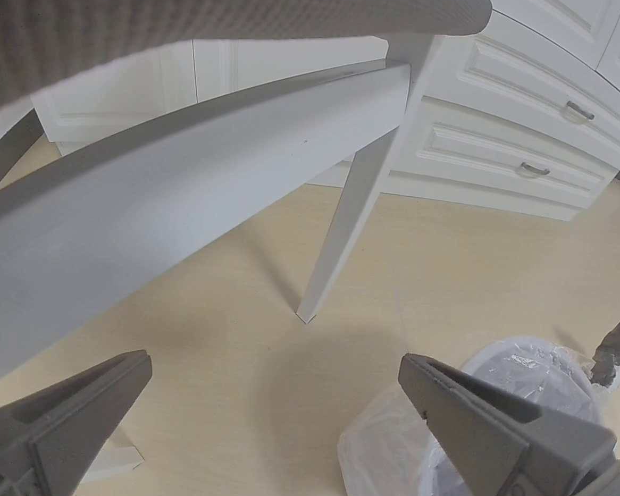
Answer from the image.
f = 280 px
Operator: Work out which of the point at <341, 216> and the point at <320, 343> is closer to the camera.
[A] the point at <341, 216>
[B] the point at <320, 343>
Robot: A
Operator: How far off is the point at <256, 111> from whoever took this picture?
[A] 3.2 cm
[B] 10.8 cm
[C] 7.1 cm
[D] 4.8 cm
Robot: C
Operator: Straight-line distance, the point at <240, 416> to the point at <320, 343>?
[A] 16.1 cm
[B] 34.4 cm
Robot: A
